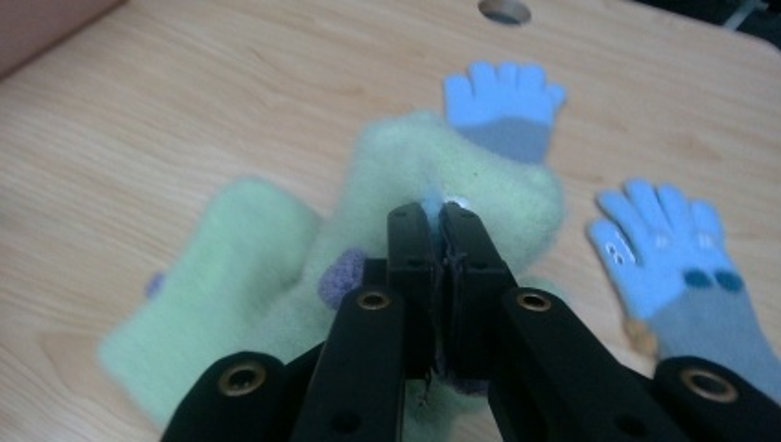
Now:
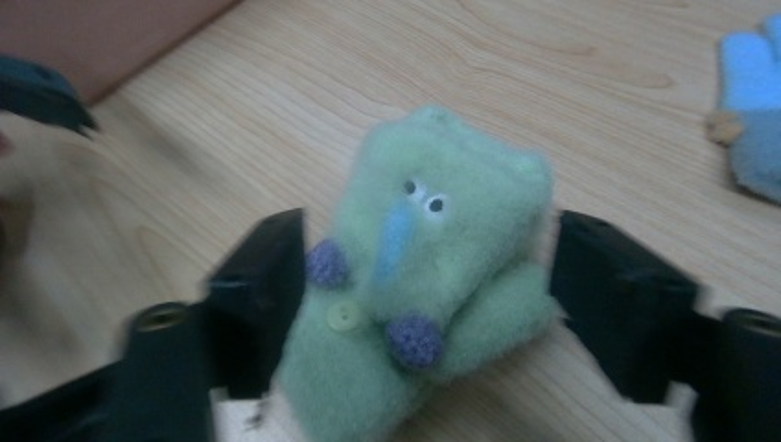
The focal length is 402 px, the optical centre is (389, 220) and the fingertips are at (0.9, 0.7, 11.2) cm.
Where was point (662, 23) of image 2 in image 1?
[407, 68]
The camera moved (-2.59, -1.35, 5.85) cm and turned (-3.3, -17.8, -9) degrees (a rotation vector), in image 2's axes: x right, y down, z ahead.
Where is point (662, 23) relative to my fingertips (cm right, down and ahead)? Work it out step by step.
Match in image 1: (407, 68)
Lens distortion: small
Corrected for the turn = (407, 68) rotated by (3.3, 17.8, 9) degrees = (569, 44)
Disparity in x = 569 - 662 = -93 px
Pixels from centre = 569 - 389 = 180 px
Depth = (focal length * move right - pixels from centre * move ahead) / disparity = (402 * (-2.59) - 180 * 5.85) / (-93) = (-1041.18 - 1053) / (-93) = -2094.18 / (-93) = 22.5 cm
Right of the camera: about 15.4 cm
Down from the camera: about -11.2 cm
Offset = (right, down, depth) - fingertips = (15.4, -11.2, 22.5) - (0.9, 0.7, 11.2) = (14.5, -11.9, 11.3) cm
If I closed now, would that point be between the fingertips? no
